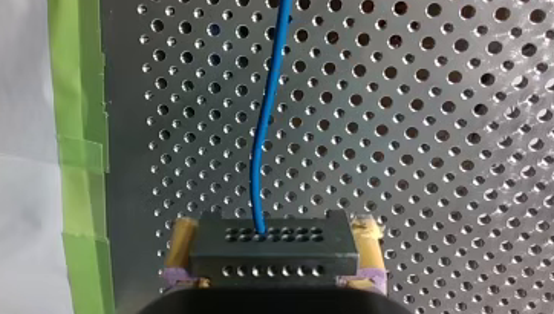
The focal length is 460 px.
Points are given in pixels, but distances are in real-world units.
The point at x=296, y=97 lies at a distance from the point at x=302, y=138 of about 0.030 m.
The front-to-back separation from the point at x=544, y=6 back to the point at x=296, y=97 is 0.061 m.
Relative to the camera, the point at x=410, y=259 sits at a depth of 0.357 m.
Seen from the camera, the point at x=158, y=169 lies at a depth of 0.363 m.
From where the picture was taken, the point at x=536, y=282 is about 0.350 m away.
